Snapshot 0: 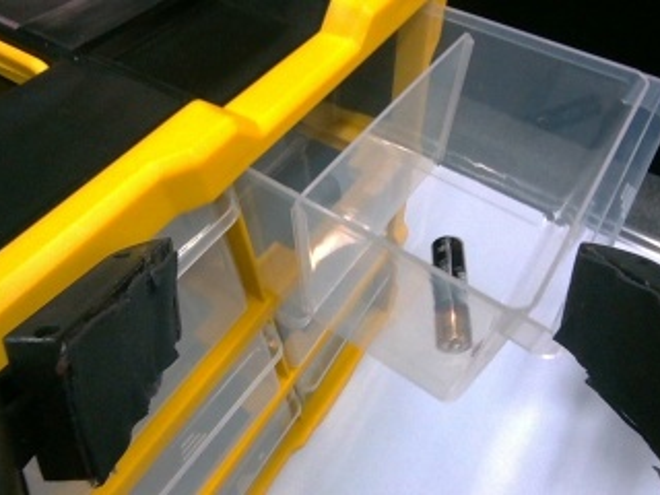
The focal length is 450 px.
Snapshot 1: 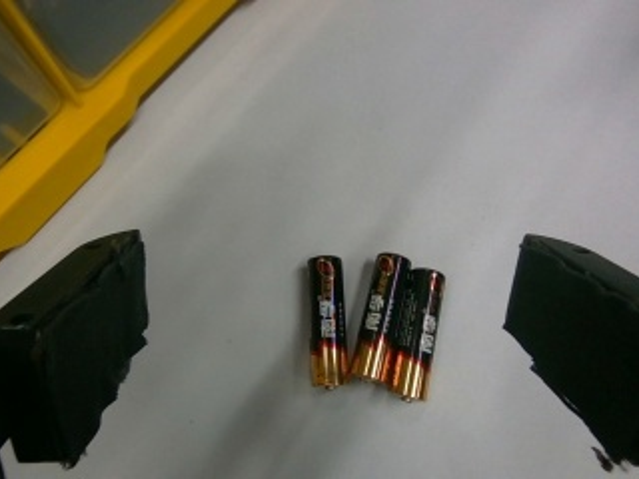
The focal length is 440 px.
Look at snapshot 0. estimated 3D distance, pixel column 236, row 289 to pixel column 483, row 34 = 143 millimeters
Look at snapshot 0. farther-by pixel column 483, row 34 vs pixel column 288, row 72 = 39 millimeters
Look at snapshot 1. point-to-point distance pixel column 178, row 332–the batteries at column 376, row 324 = 78 millimeters
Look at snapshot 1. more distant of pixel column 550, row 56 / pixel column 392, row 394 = Pixel column 550, row 56
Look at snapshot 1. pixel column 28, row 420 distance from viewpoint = 60 millimeters
